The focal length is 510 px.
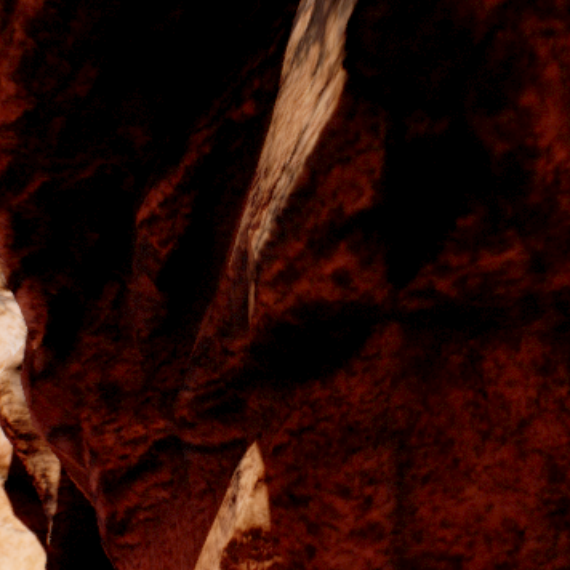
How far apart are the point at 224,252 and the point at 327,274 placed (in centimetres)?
161

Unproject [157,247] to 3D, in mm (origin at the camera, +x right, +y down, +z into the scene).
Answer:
(-1116, -300, 4482)

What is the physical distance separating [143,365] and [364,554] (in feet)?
11.4

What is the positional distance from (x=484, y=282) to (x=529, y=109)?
33.5 inches

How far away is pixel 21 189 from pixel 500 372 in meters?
4.67

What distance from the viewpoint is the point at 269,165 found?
124 inches

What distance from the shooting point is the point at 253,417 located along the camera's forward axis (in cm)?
343

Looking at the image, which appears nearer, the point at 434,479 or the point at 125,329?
the point at 434,479

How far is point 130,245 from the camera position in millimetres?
5429

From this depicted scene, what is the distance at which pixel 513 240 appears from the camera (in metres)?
2.58

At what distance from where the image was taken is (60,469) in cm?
951

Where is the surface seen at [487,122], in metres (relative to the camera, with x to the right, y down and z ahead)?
(0.86, -0.68, 2.38)

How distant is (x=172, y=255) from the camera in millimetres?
4372

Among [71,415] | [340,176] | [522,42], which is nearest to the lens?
[522,42]

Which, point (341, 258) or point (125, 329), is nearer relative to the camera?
point (341, 258)

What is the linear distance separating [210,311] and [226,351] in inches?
17.2

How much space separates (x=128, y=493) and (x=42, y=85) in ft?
13.2

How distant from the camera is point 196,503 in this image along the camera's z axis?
3.89 m

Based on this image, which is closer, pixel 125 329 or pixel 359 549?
pixel 359 549

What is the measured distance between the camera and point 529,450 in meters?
2.97

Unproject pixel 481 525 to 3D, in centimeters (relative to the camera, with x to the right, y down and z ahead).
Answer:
(113, 140, 285)

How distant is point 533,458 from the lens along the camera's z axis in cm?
298

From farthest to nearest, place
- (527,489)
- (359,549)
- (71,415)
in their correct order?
(71,415), (527,489), (359,549)
